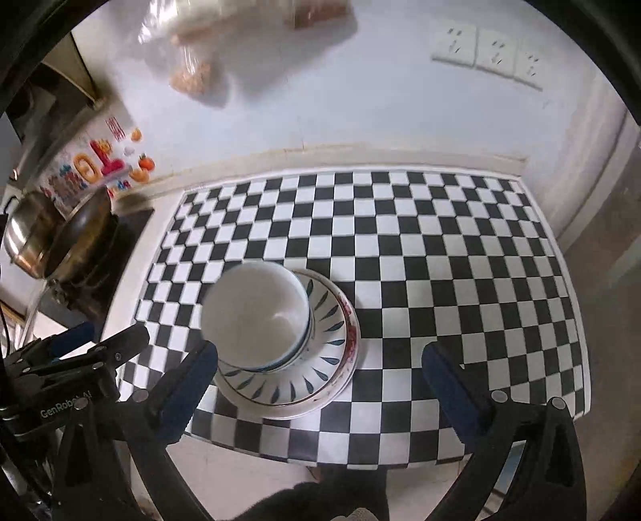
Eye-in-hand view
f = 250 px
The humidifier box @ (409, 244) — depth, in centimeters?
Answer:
I don't see the humidifier box anywhere in the frame.
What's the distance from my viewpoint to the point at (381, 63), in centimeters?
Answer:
The camera is 29.2 cm from the point at (381, 63).
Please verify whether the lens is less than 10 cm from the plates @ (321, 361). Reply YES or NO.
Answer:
NO
